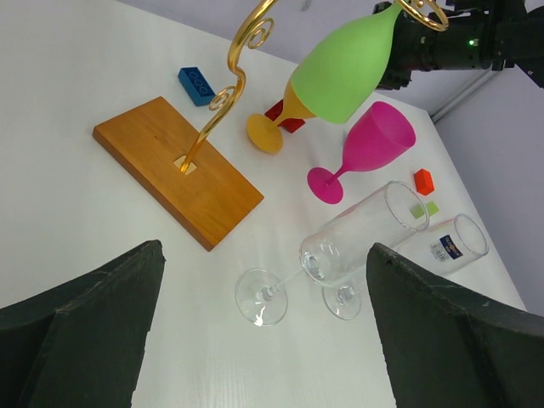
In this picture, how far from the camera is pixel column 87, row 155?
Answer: About 444 millimeters from the camera.
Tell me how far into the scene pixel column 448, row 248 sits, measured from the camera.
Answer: 375 millimeters.
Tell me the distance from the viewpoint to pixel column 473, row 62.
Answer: Approximately 409 millimeters.
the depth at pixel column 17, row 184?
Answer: 384 millimeters or so.
